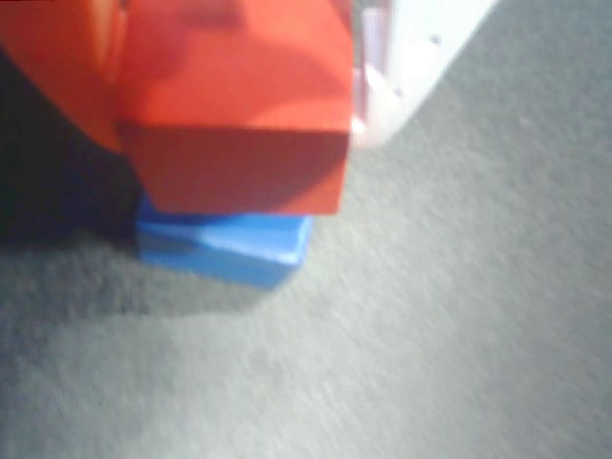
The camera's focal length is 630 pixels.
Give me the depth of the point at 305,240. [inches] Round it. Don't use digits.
Four inches

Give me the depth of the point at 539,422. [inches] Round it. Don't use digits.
Four inches

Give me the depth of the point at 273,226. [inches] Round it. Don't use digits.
Four inches

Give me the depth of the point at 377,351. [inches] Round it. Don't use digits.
Four inches

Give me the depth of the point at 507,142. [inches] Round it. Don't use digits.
Five inches

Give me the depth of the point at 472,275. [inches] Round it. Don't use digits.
Five inches

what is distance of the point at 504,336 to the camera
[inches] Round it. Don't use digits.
Four inches

